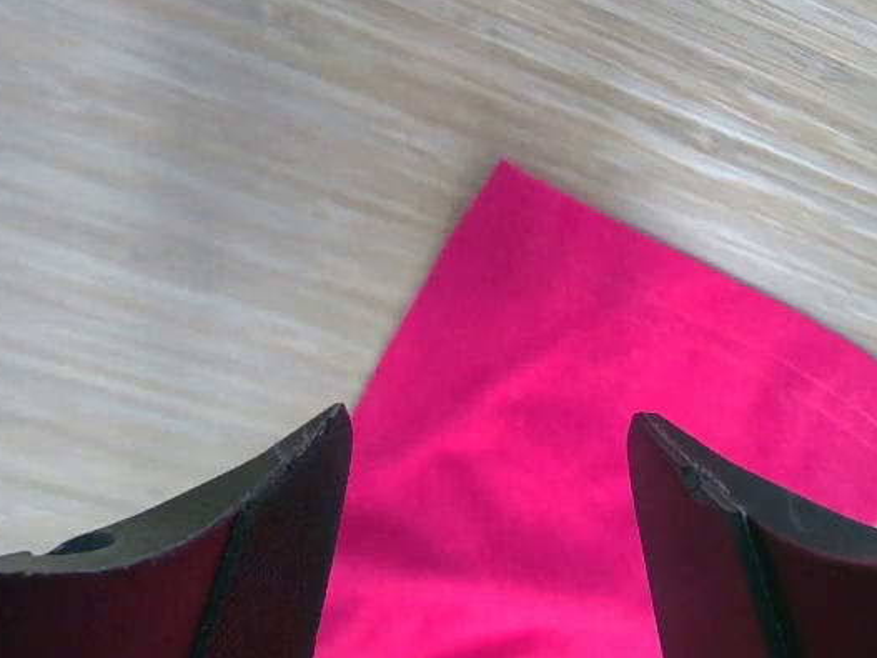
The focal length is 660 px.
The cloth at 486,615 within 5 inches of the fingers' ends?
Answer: yes
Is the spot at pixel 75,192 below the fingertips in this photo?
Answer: no
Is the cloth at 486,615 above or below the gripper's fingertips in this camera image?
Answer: below
